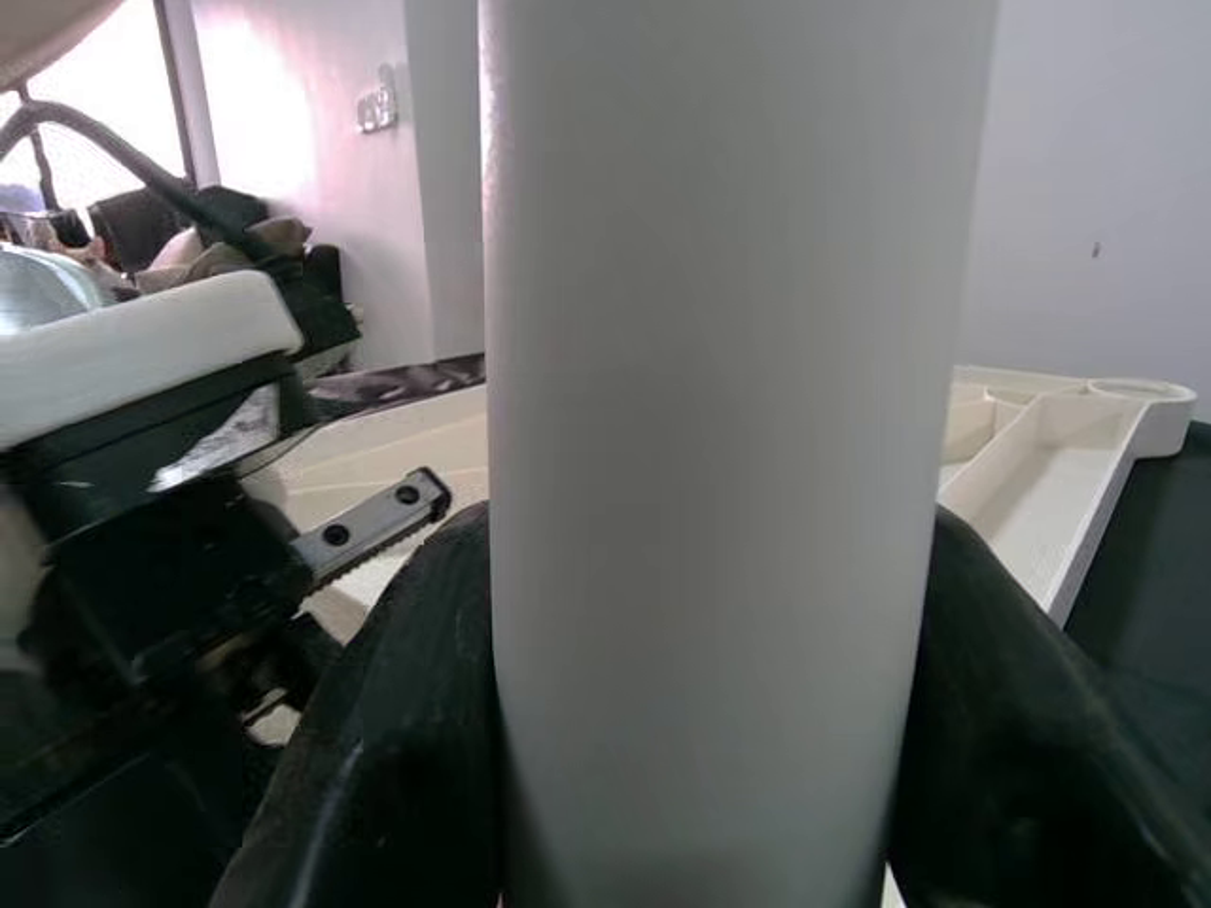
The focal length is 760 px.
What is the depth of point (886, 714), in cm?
6.2
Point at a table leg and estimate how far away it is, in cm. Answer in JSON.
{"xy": [738, 456], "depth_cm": 5.6}
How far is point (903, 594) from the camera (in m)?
0.06
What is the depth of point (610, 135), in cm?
5.5
